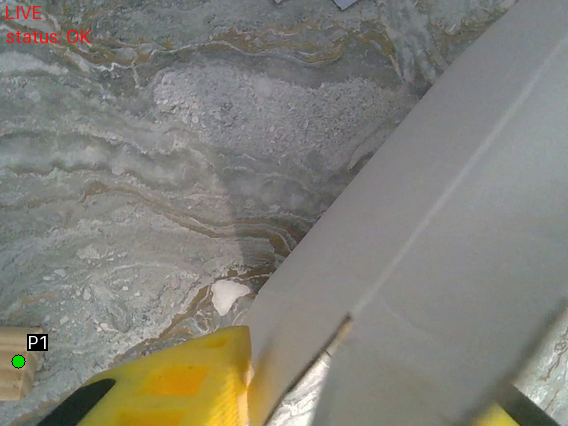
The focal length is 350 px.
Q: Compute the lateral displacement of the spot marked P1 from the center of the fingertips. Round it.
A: 12 centimeters to the left, roughly.
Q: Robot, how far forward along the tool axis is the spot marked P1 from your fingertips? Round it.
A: Around 4 centimeters to go.
